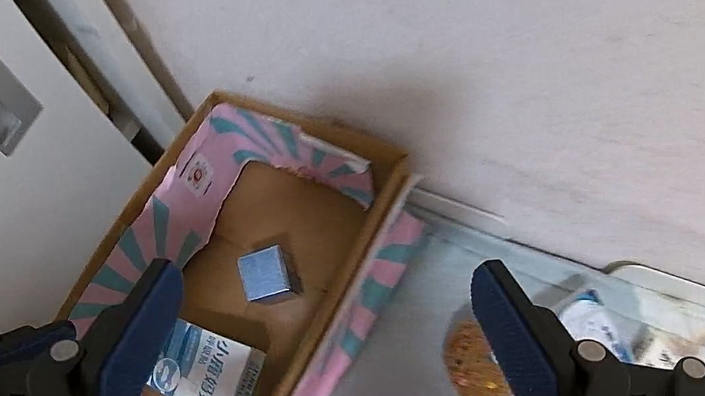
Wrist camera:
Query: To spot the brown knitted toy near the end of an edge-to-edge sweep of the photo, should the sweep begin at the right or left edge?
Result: Left.
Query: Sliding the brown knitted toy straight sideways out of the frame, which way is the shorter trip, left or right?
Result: Right.
